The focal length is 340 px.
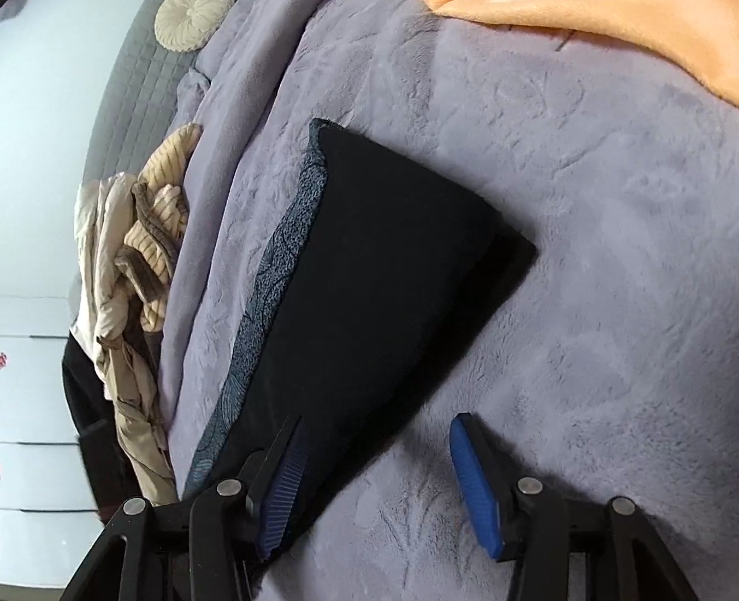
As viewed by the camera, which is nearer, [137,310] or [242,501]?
[242,501]

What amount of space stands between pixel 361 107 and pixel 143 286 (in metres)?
0.505

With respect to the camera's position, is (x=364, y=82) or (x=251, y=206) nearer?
(x=364, y=82)

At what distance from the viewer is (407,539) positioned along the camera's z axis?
0.114 metres

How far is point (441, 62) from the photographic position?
0.126m

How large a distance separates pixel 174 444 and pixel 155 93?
1552mm

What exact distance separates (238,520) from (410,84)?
0.600ft

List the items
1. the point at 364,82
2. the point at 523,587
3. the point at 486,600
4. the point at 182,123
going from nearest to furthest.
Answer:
the point at 523,587
the point at 486,600
the point at 364,82
the point at 182,123

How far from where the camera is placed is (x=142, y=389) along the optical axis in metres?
0.533

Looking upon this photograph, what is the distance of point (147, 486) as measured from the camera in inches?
20.13

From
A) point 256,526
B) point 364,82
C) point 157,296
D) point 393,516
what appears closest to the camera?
point 256,526

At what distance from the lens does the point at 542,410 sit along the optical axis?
0.088 metres

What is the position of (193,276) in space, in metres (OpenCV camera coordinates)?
(-0.210, -0.033, 0.361)

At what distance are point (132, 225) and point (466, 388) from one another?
2.134 ft

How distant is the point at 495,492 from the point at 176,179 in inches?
27.48

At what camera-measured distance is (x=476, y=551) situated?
91 mm

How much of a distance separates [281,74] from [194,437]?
1.469 ft

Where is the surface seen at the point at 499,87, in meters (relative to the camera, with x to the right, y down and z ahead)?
(0.050, -0.086, 0.105)

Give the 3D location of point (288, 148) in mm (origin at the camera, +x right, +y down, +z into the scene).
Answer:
(-58, -109, 216)

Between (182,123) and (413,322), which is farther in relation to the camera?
(182,123)

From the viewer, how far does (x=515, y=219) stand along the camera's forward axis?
4.04 inches

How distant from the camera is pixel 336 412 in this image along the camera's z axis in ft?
0.470

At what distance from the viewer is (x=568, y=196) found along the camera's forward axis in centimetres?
8.7
